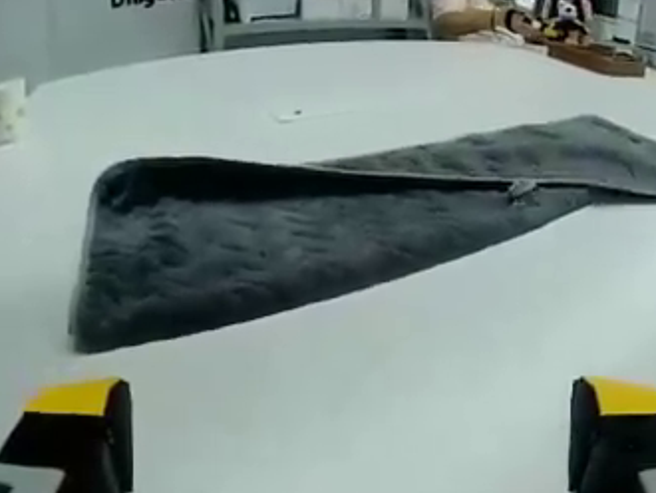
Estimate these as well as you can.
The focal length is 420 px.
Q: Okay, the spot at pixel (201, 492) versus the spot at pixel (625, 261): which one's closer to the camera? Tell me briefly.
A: It's the spot at pixel (201, 492).
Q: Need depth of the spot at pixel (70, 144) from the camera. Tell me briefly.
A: Around 467mm.
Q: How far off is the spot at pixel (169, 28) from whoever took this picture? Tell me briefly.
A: Its depth is about 2250mm.
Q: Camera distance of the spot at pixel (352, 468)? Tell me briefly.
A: I'd estimate 163mm.
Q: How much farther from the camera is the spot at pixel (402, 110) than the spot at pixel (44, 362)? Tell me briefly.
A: by 366mm
